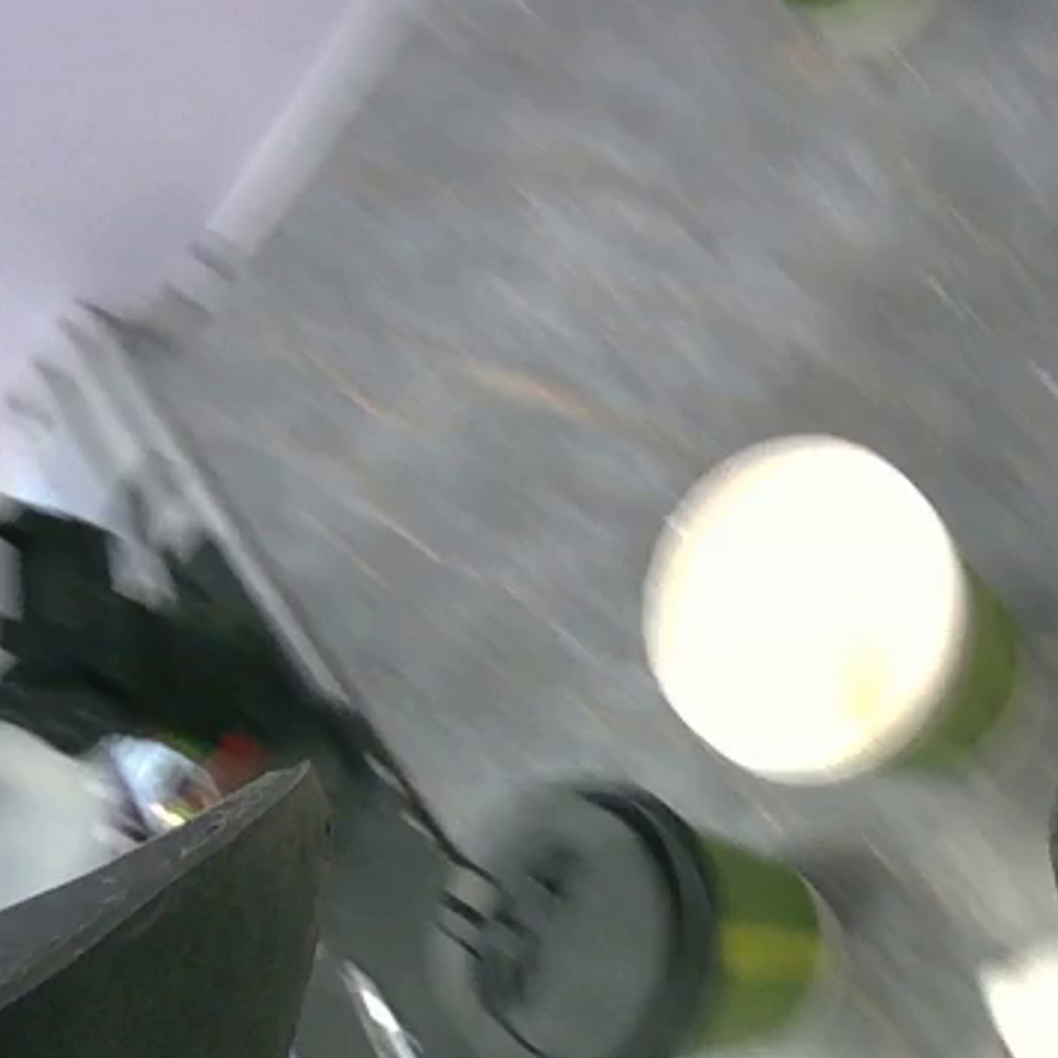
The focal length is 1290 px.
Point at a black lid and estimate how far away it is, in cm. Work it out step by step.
Pixel: (570, 952)
Opposite edges: (478, 1047), (695, 839)
Size in pixels = √((695 - 478)² + (1047 - 839)²) = 301 px
True size ≈ 8.5 cm
Depth = focal length · true size / size in pixels = 1290 · 8.5 / 301 = 36.4 cm
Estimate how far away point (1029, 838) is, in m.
0.41
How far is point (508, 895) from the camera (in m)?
0.37
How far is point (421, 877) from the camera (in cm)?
53.5
